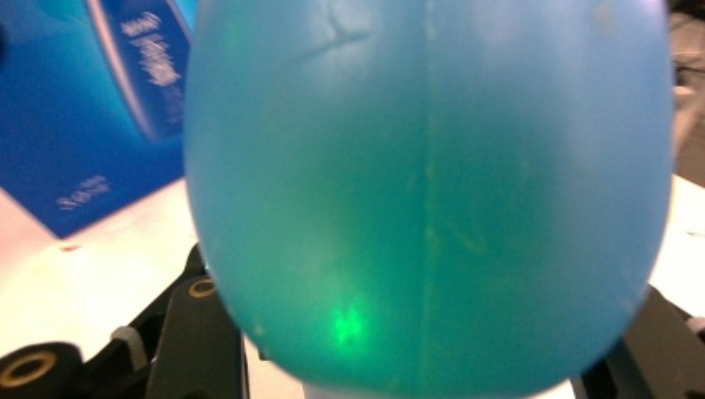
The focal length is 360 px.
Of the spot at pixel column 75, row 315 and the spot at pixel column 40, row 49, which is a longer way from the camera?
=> The spot at pixel column 75, row 315
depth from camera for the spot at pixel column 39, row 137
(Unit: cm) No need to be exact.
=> 23 centimetres
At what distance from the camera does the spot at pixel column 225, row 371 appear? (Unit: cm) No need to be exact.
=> 6 centimetres
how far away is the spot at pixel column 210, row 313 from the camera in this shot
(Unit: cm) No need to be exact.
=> 7 centimetres
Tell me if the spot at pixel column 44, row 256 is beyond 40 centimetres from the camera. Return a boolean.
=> False
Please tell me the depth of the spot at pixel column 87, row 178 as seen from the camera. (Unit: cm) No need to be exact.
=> 27 centimetres
